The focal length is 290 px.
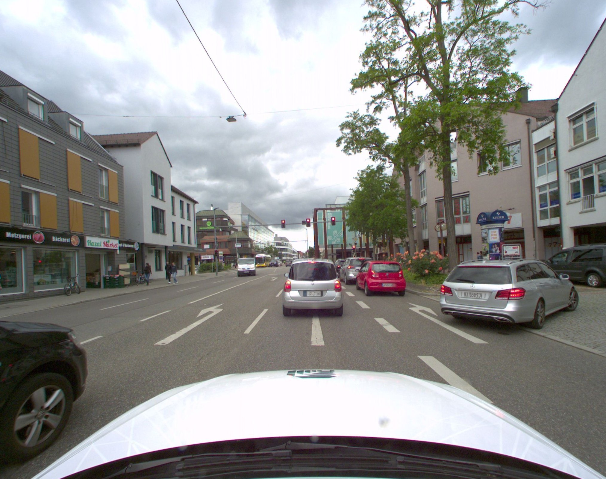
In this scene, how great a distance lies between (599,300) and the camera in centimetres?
929

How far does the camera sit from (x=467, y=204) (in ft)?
91.2

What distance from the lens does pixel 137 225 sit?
967 inches

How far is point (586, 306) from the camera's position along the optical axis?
8290mm

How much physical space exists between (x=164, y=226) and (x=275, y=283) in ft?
51.7

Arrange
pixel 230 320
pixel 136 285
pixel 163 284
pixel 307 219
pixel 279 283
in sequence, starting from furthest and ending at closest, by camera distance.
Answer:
pixel 307 219
pixel 163 284
pixel 136 285
pixel 279 283
pixel 230 320

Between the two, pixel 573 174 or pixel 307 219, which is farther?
pixel 307 219

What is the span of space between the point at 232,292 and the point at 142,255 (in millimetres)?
19705

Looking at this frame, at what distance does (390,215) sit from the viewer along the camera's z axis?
21.7 metres

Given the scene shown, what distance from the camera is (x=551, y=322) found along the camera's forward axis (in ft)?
21.1

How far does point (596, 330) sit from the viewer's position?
223 inches

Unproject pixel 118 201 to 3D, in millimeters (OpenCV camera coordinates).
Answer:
(-13470, -2666, 21606)

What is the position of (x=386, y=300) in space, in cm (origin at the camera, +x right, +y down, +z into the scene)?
(294, 217, 1017)

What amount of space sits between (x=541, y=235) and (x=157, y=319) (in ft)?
92.1

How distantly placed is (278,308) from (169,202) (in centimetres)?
2491

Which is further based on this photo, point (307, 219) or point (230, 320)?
point (307, 219)

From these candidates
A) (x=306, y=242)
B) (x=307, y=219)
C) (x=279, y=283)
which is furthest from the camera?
(x=306, y=242)

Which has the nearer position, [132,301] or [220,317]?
[220,317]

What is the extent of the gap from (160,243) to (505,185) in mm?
31291

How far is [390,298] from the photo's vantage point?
10.9 metres

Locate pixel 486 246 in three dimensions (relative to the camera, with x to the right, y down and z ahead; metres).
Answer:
(11.32, 0.46, 17.86)

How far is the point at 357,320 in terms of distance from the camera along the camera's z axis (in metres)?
7.15

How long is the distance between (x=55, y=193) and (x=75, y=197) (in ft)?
4.45
